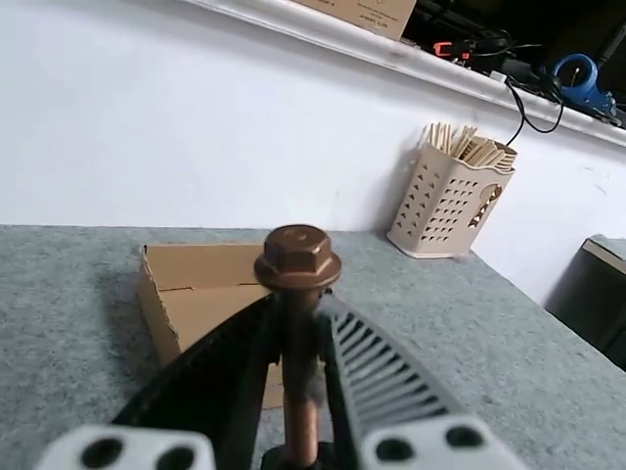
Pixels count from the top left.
> At what distance from the camera does the bolt near (296,262) appear? Report lengths in centimetres.
Its depth is about 10.9 centimeters.
> At what distance from the camera does the beige holder near (448,211) appear? Report lengths in centimetres.
Its depth is about 61.7 centimeters.
> At what distance from the camera does the ledge near (391,52) appear? Report lengths in centimetres.
Its depth is about 49.2 centimeters.
> At what distance from the camera does the plain white wall near (195,117) appear? Report lengths in centimetres.
Its depth is about 45.4 centimeters.
> At what distance from the camera does the point at (183,201) appear? Report lengths in centimetres.
Its depth is about 50.0 centimeters.
> At what distance from the camera does the point at (278,175) appear? Report lengths in centimetres.
Its depth is about 54.3 centimeters.
> Guess how far the point at (184,412) is from the lens. Report lengths in centimetres.
8.7 centimeters.
> I want to know how far the point at (71,158) is from the camera. Report lengths in centimetres.
Maybe 41.9 centimeters.
